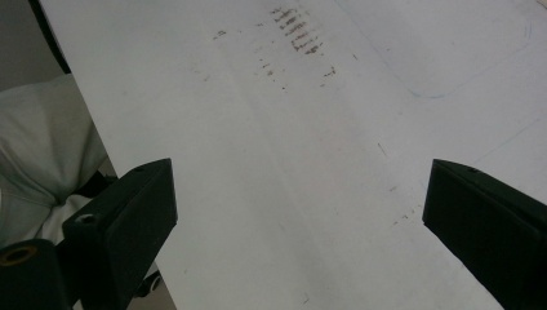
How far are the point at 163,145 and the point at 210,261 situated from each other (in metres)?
0.122

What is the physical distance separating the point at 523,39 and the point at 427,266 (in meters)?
0.277

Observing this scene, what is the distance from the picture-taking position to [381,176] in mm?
271

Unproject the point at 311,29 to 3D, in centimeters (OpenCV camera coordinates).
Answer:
(4.3, -14.2, 31.6)

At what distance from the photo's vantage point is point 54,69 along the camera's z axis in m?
1.037

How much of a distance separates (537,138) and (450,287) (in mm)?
177

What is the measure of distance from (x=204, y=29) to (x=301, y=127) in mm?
159

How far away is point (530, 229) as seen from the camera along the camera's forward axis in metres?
0.062

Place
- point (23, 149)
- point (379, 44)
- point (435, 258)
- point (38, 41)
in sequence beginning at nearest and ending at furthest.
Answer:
1. point (435, 258)
2. point (379, 44)
3. point (23, 149)
4. point (38, 41)

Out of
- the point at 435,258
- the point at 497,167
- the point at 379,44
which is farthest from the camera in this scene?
the point at 379,44

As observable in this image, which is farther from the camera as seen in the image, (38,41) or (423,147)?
(38,41)

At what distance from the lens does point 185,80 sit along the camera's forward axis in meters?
0.299

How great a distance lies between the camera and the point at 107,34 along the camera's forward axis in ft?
1.031

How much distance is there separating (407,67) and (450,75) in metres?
0.047

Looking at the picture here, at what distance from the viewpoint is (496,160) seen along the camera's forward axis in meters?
0.275

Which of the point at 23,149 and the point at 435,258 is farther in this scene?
the point at 23,149

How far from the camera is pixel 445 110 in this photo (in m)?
0.290

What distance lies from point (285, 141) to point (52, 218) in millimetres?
355

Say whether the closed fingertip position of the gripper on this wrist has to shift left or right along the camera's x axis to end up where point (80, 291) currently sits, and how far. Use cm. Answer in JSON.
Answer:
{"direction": "left", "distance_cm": 5.2}

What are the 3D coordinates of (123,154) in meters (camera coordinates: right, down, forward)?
(-0.149, 0.000, 0.277)

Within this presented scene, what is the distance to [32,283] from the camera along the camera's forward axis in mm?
51

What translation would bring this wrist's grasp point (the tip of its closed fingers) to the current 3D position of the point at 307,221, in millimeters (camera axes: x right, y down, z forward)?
(23, 55, 147)

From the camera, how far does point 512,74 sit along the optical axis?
0.988 feet

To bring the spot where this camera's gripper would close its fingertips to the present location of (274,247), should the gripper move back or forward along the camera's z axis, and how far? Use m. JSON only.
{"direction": "forward", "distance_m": 0.141}

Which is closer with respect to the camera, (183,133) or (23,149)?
(183,133)

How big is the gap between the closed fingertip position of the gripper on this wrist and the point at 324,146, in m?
0.173

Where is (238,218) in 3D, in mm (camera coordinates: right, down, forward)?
(-33, 60, 260)
